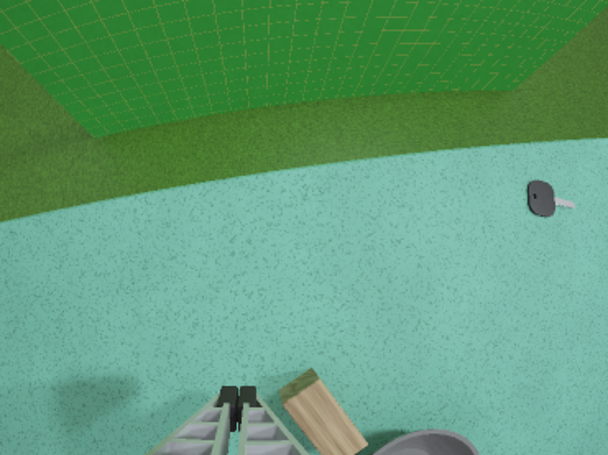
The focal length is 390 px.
Please report how much more distance separates the camera from the spot at pixel 554,63 than from the key at 544,199.
by 790 millimeters
Quick one: depth of the spot at pixel 171,219?
232 millimeters from the camera.
Determine the distance from the spot at pixel 171,219 to the spot at pixel 398,260.
It's about 146 millimeters.
Find the depth of the spot at pixel 230,5.
Roughly 528 millimeters.
Which has the lower depth value, the spot at pixel 247,114 or the block at 321,418?
The block at 321,418 is closest.
What is the true 3D distance from the block at 321,418 to the key at 544,199?
Roughly 226 millimeters.
Tell me the distance from the camera to the spot at pixel 291,362.
Approximately 226 millimeters.
